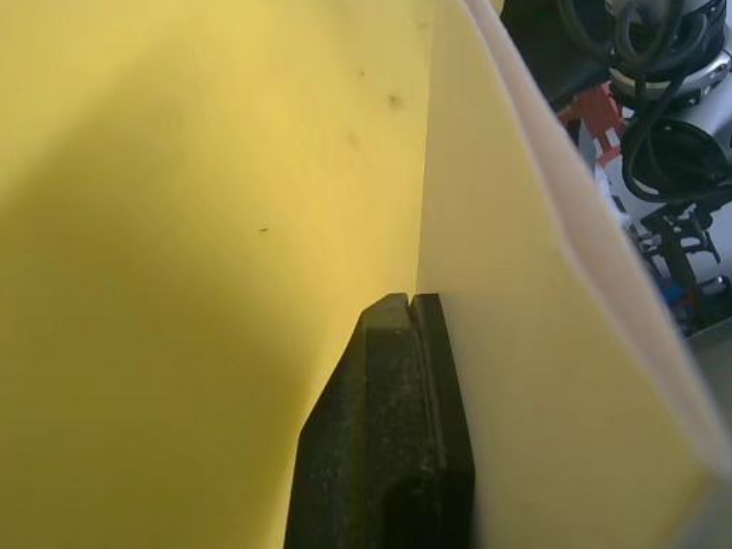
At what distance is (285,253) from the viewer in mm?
148

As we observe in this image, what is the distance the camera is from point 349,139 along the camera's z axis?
0.633ft

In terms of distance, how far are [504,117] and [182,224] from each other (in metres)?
0.088

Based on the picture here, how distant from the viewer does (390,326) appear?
0.235 feet

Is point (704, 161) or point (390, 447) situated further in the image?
point (704, 161)

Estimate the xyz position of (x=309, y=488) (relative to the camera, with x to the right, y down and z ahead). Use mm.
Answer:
(-6, 23, 61)

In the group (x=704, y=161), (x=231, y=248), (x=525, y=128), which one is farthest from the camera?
(x=704, y=161)

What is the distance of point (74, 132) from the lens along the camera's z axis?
0.114 m

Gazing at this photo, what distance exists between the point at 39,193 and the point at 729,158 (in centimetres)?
37.6

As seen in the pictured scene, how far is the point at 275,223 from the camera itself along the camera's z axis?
149 mm

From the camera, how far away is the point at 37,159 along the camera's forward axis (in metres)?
0.106

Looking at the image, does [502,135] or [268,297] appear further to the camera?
[268,297]

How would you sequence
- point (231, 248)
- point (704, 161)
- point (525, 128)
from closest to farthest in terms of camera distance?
point (525, 128), point (231, 248), point (704, 161)

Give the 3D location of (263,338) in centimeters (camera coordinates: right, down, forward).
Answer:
(-2.4, 1.5, 13.1)

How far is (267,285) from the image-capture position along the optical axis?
139mm

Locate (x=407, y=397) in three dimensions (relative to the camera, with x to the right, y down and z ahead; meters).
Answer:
(0.005, 0.014, 0.063)

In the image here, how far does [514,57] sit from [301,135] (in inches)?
4.47

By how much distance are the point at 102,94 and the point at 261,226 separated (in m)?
0.047

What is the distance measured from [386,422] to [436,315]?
0.059 feet

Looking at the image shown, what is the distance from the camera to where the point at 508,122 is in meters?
0.059

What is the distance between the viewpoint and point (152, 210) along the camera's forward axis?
0.402ft
